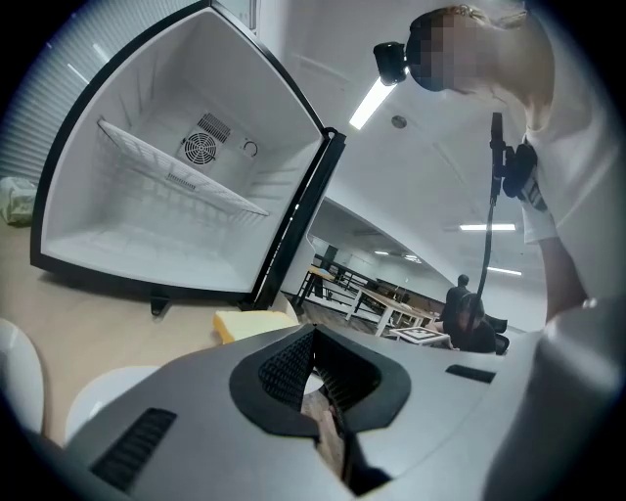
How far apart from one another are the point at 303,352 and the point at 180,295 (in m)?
0.235

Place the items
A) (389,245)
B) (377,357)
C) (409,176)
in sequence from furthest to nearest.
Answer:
(389,245), (409,176), (377,357)

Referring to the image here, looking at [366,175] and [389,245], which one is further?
[389,245]

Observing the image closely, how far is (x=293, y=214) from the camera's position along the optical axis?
312 millimetres

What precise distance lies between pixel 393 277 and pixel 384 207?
256.4 centimetres

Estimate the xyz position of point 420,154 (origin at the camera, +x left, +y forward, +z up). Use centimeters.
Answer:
(-203.3, 210.3, 186.5)

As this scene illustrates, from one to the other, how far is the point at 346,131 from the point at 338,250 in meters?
3.057

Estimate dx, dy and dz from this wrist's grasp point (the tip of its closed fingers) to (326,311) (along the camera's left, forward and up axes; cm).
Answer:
(-26.9, 258.1, -105.1)

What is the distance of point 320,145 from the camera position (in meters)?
0.317

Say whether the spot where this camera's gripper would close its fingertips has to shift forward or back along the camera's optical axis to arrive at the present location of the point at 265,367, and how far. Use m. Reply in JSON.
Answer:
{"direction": "back", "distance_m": 0.051}

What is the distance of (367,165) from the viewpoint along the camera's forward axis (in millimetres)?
2646

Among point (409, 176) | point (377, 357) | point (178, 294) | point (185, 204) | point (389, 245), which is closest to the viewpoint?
point (377, 357)

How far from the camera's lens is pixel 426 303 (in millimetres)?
4170

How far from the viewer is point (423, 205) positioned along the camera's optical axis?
9.858ft

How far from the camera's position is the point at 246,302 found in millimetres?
303

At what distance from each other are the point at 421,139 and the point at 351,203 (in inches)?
70.99

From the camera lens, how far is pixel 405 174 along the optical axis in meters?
2.583

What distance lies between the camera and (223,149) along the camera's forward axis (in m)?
0.318

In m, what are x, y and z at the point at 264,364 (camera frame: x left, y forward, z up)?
(0.022, 0.059, -0.053)

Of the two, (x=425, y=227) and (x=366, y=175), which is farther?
(x=425, y=227)

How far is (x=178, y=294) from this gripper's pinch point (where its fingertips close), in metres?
0.240

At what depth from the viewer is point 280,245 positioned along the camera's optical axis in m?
0.308

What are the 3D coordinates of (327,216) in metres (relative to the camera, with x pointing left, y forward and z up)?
(-0.444, 4.132, 1.046)

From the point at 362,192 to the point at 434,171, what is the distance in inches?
63.02

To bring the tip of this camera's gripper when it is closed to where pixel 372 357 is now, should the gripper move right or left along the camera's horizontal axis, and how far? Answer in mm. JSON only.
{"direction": "right", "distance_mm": 22}

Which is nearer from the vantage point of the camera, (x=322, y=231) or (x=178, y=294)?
(x=178, y=294)

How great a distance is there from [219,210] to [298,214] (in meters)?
0.251
